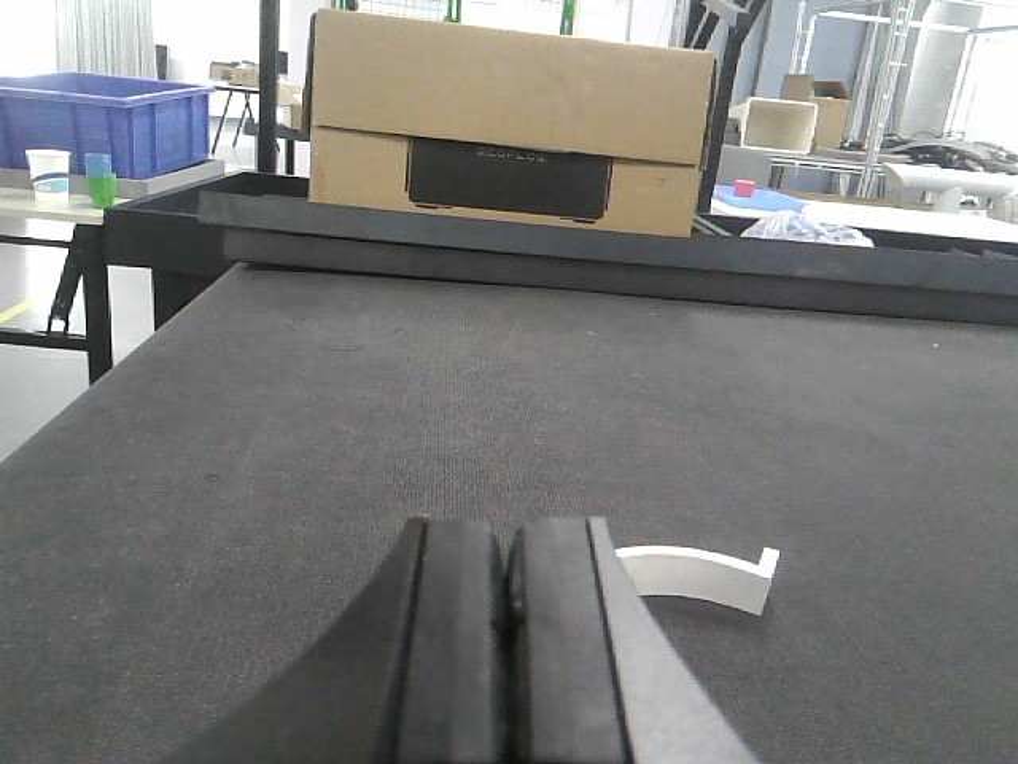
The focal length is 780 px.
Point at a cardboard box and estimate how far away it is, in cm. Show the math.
Position in the image: (509, 137)
Edges: (310, 105), (702, 145)
Span in pixels = √((702 − 310)² + (145 − 105)²) = 394 px
Physical span ≈ 46.4 cm
Distance from the camera = focal length × physical span / span in pixels = 780 × 46.4 / 394 = 91.9 cm
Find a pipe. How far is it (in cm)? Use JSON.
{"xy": [702, 569], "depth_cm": 37.8}
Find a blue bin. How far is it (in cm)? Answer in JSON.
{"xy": [102, 123], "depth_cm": 138.3}
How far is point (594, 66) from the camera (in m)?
0.900
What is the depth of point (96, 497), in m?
0.428
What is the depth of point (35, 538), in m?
0.387
